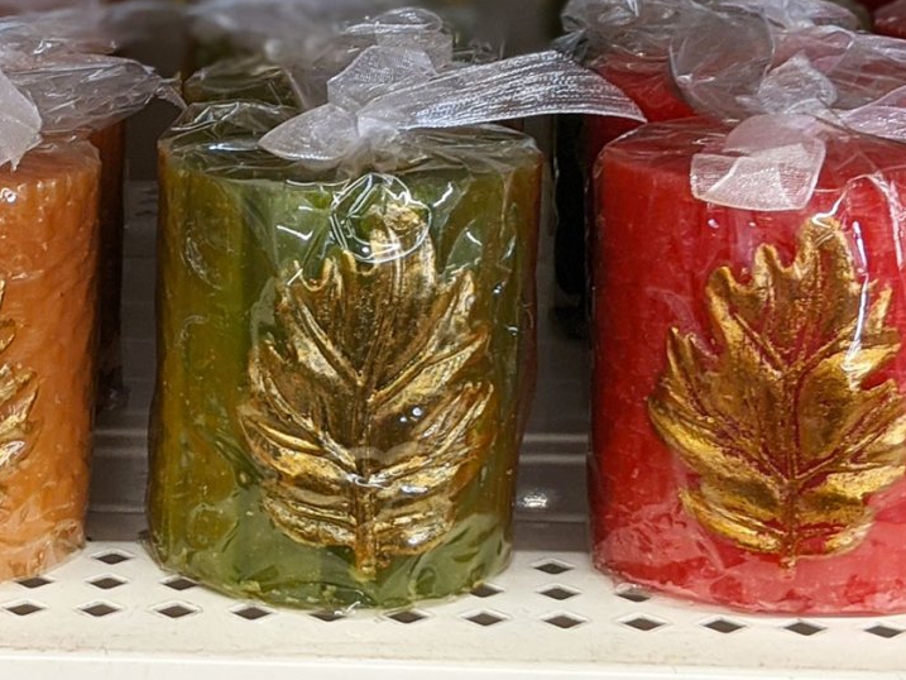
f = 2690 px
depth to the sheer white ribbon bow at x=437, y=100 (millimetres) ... 527
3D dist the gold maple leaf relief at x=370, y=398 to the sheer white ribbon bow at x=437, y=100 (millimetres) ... 61
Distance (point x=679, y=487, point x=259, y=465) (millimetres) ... 81
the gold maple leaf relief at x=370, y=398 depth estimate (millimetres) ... 508
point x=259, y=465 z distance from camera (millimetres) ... 516
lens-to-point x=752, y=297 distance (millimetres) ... 502
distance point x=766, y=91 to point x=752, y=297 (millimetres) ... 49
